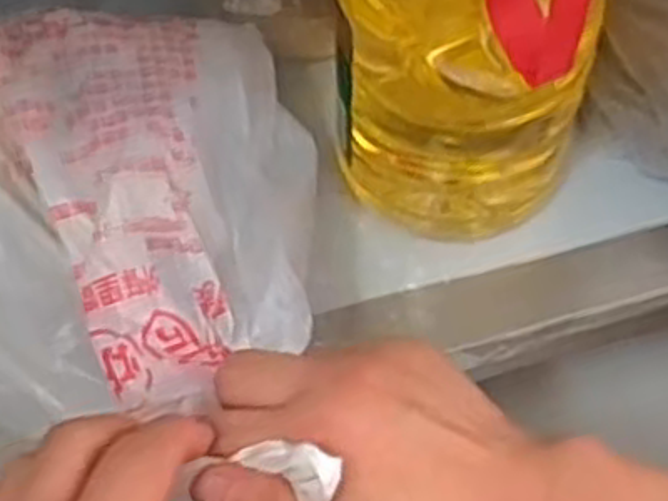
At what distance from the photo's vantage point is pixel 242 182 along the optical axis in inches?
17.52

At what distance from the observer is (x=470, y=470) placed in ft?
1.215

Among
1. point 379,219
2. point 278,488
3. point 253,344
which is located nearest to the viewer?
point 278,488

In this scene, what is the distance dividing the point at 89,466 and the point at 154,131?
0.456 feet

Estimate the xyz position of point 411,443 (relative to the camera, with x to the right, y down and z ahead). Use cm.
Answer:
(2.6, 6.4, 36.6)

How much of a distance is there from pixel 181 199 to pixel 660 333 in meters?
0.394

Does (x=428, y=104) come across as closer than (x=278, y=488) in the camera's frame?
No

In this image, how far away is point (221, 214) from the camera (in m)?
0.440

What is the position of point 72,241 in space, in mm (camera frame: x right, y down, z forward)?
(-99, -3, 415)

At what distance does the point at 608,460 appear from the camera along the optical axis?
374 mm

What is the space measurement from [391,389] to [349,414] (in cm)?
2.0

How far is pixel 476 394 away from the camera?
40.3cm

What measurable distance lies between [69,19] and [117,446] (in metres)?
0.196

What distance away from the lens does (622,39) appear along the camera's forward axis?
0.471 m

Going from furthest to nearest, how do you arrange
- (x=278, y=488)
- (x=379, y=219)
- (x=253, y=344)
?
(x=379, y=219), (x=253, y=344), (x=278, y=488)

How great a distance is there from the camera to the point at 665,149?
1.666 ft

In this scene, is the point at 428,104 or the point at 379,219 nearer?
the point at 428,104

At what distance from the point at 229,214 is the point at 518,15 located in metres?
0.135

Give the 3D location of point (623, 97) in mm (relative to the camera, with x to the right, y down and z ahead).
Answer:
(130, -68, 502)

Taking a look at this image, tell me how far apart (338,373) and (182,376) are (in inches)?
2.60

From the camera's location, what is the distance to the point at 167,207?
1.346 ft

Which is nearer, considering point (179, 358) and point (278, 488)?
point (278, 488)

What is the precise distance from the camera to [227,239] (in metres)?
0.436
